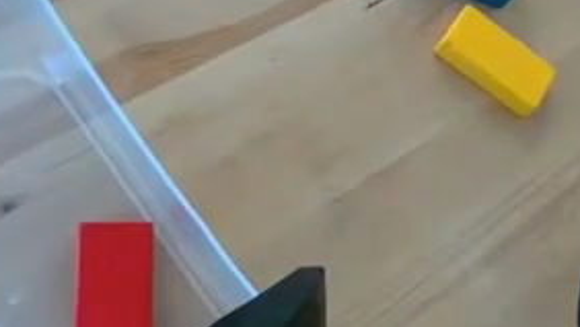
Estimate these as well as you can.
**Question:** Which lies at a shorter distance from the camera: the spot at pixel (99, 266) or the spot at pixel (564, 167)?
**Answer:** the spot at pixel (99, 266)

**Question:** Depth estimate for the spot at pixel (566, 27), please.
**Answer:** 0.368 m

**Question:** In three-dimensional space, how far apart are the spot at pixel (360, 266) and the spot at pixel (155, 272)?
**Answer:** 0.093 m

